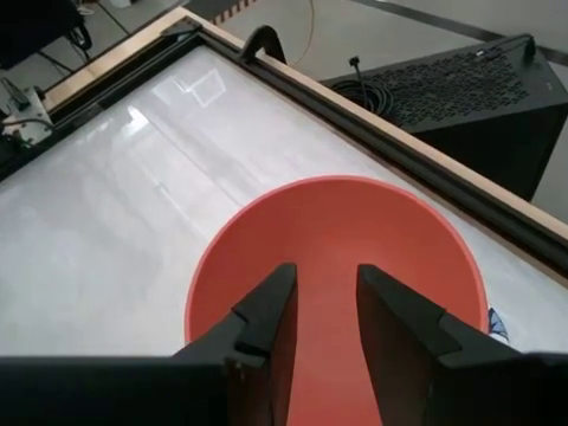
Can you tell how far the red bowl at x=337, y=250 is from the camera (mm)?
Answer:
Approximately 262mm.
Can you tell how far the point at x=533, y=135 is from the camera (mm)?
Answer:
Approximately 751mm.
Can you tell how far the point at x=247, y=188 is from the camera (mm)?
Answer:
Approximately 470mm.
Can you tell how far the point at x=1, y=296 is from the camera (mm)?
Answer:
Approximately 476mm.
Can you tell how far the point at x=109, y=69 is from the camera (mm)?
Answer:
Approximately 685mm.
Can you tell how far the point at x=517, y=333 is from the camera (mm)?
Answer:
Approximately 304mm.
